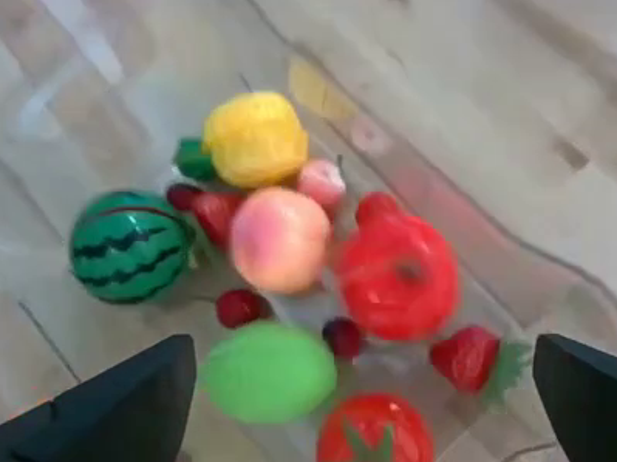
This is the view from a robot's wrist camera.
1. Along the gripper frame's vertical axis, how far is the tomato at 373,442 from where the gripper points in cm? Reply in plain English.
It's 9.2 centimeters down.
2. How far must the arm move sideways so the gripper is aligned with the strawberry at 463,354 in cm? Reply in plain English.
My estimate is 5.0 centimeters right.
3. how far till the fingertips are even with the tomato at 373,442
I need it in cm. Reply in plain English.
About 8.4 centimeters, forward only.
4. Question for the scene: gripper goes 4.9 centimeters ahead in its facing direction — is the green fruit at 269,370 still beyond it? Yes or no?
Yes
5. 30 centimeters forward along the gripper axis — would that still leave it short of the yellow fruit at 257,139? Yes or no?
No
